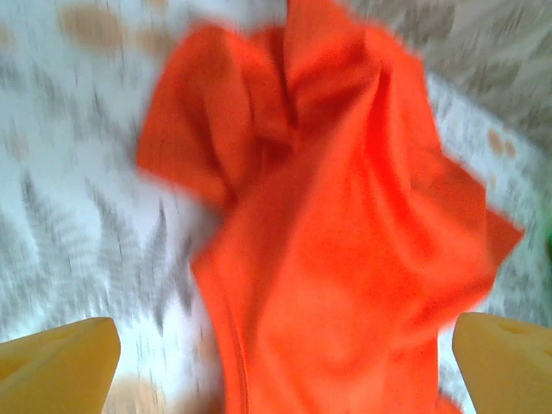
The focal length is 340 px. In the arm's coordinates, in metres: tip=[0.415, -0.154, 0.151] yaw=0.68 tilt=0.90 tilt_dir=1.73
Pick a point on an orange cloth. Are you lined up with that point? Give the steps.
Orange cloth: at (357, 241)
Going straight down, the gripper lands at: (167, 320)
Gap right in the picture: about 0.112 m
Gap up in the picture: about 0.051 m
Picture right, in the arm's axes = (cos(yaw), sin(yaw)) = (cos(0.68), sin(0.68)) = (0.778, 0.629)
Picture up, in the arm's axes = (-sin(yaw), cos(yaw)) = (-0.629, 0.778)
Move = gap right * picture right + gap up * picture up = 0.112 * (0.778, 0.629) + 0.051 * (-0.629, 0.778) = (0.055, 0.110) m
New position = tip + move = (0.415, -0.154) + (0.055, 0.110) = (0.470, -0.044) m
Distance to move = sqrt(0.055^2 + 0.110^2) = 0.123 m
Lined up (within 0.02 m)? 0.123 >= 0.02, so no
